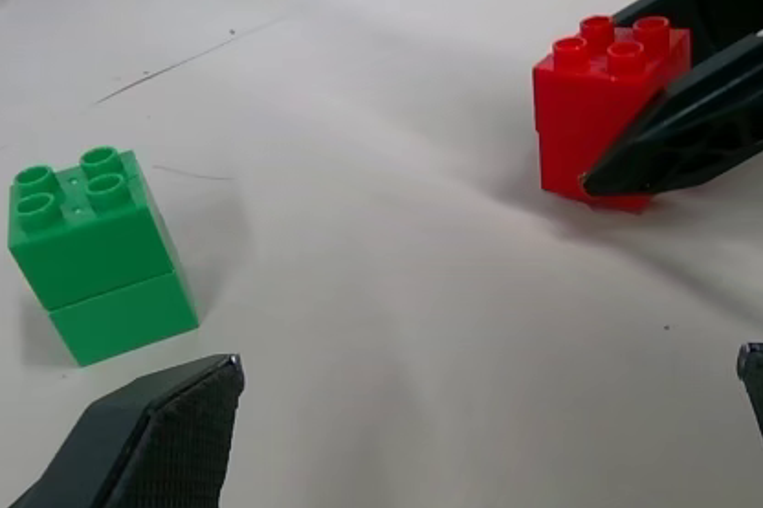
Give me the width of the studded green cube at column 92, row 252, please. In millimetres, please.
32 millimetres
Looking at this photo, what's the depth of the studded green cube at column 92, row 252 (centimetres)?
16.3 centimetres
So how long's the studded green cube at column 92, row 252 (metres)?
0.046 metres
